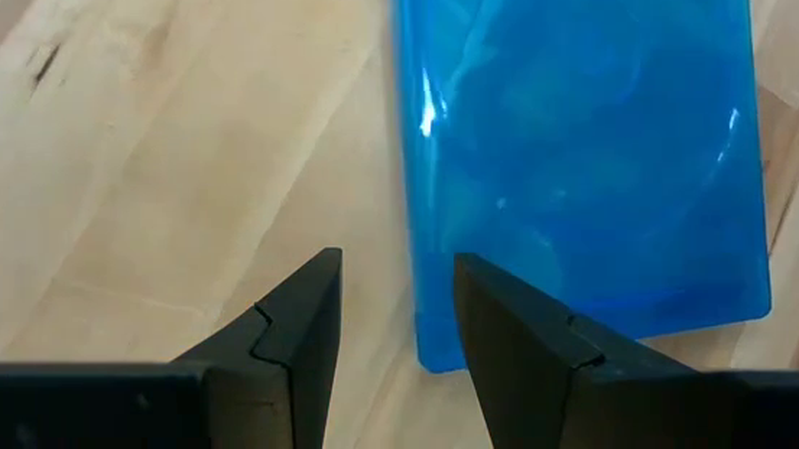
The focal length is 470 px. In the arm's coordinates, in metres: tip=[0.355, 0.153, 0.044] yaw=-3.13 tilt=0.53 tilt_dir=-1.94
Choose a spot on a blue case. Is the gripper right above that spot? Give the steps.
Blue case: pixel (578, 101)
Where the gripper would land: (370, 271)
Gap right in the image: about 0.069 m
Gap up in the image: about 0.055 m
Image right, in the arm's axes = (cos(yaw), sin(yaw)) = (cos(-3.13), sin(-3.13)) = (-1.000, -0.012)
Image up, in the arm's axes = (-sin(yaw), cos(yaw)) = (0.012, -1.000)
Move = gap right * image right + gap up * image up = 0.069 * (-1.000, -0.012) + 0.055 * (0.012, -1.000) = (-0.068, -0.056) m
Goal = tip + move = (0.355, 0.153) + (-0.068, -0.056) = (0.287, 0.097) m
Length of the move = sqrt((-0.068)^2 + (-0.056)^2) = 0.088 m
Lined up (within 0.02 m)? 0.088 >= 0.02, so no
